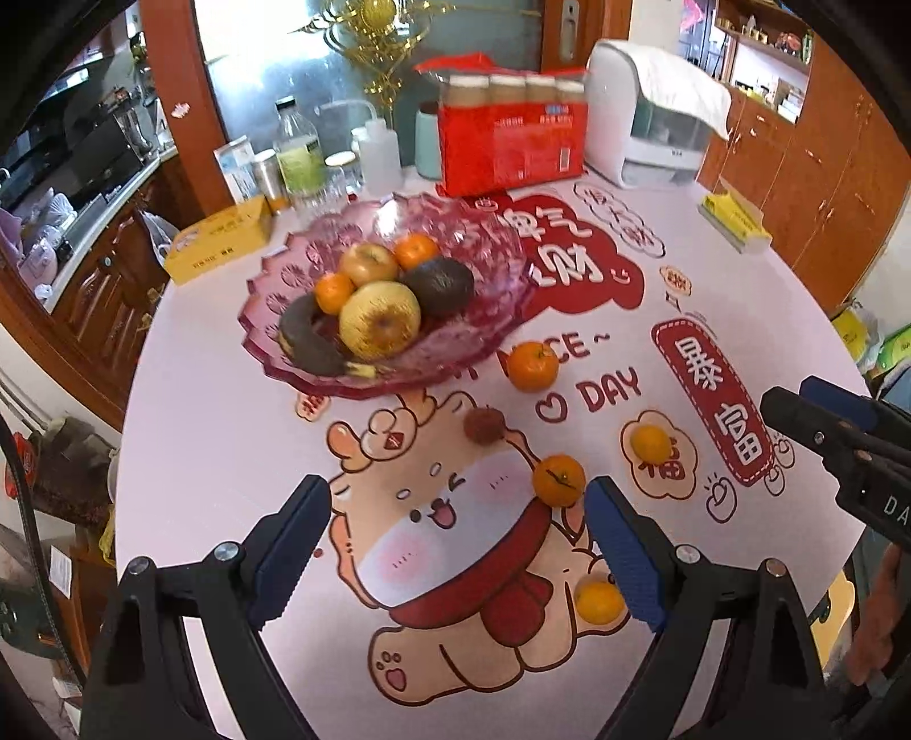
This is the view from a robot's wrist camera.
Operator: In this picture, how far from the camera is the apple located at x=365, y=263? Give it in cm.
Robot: 31.9 cm
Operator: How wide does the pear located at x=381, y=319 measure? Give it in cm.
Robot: 7.2 cm
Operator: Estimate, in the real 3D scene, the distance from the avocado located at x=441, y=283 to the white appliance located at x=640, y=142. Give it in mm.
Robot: 479 mm
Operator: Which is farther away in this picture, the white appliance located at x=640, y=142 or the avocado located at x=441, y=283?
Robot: The white appliance
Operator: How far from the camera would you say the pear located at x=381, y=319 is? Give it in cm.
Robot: 27.7 cm
